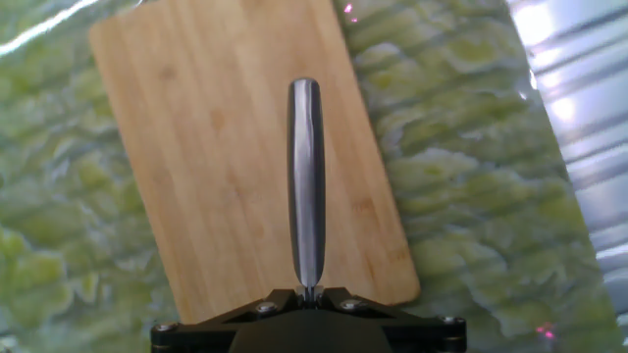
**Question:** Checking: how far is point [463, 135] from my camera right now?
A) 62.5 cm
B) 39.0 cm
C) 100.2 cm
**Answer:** B

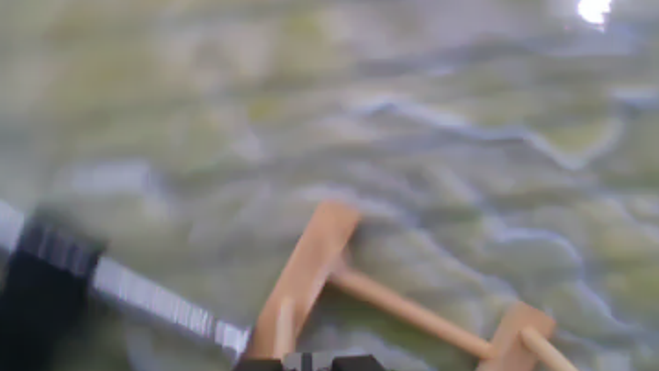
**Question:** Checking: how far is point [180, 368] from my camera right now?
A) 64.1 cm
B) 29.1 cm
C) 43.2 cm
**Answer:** C

